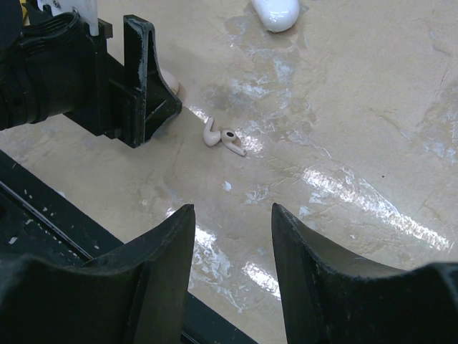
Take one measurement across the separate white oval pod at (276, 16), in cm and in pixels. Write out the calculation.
True span: about 3.9 cm
Edge pixels: (259, 16), (298, 16)
Span in pixels = 298 - 259 = 39 px
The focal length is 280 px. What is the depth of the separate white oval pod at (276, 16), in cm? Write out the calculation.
Depth = focal length * true span / span in pixels = 280 * 3.9 / 39 = 28.0 cm
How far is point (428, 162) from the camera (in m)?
0.240
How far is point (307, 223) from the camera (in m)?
0.256
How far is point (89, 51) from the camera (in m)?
0.188
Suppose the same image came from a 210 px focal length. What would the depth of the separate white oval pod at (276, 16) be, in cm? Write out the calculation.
Depth = focal length * true span / span in pixels = 210 * 3.9 / 39 = 21.0 cm
